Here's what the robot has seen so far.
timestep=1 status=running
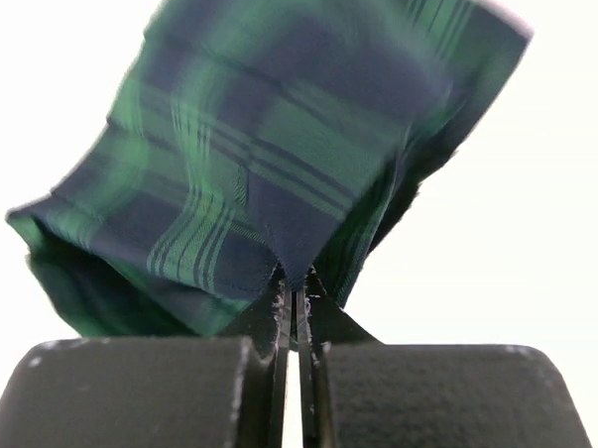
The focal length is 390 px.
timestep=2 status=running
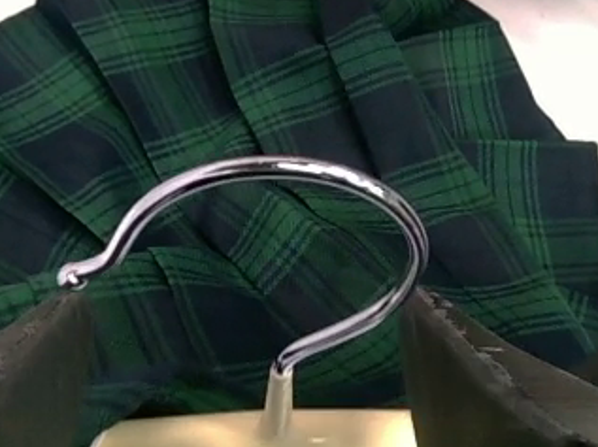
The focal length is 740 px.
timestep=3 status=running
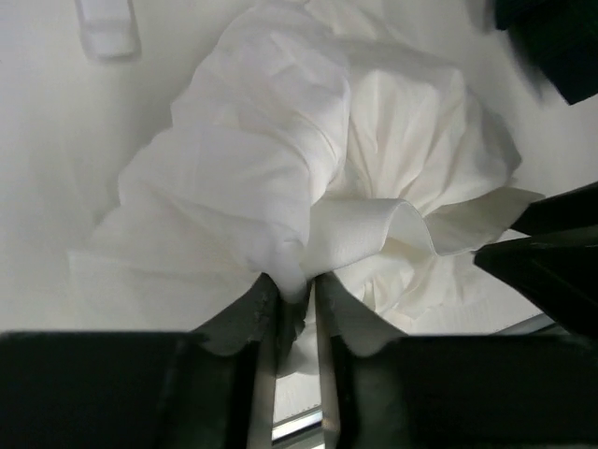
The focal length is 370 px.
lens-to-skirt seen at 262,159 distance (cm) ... 14.8
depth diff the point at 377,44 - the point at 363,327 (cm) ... 19.1
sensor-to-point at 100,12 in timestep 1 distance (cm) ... 27.6
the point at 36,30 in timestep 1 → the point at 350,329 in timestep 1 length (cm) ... 31.6
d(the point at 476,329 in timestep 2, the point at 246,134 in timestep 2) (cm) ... 24.6
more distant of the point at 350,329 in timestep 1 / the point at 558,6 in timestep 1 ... point at 558,6 in timestep 1
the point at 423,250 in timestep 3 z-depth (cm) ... 21.3
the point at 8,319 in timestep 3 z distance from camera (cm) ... 24.0
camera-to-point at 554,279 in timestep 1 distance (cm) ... 32.5
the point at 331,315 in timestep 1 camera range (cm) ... 9.8
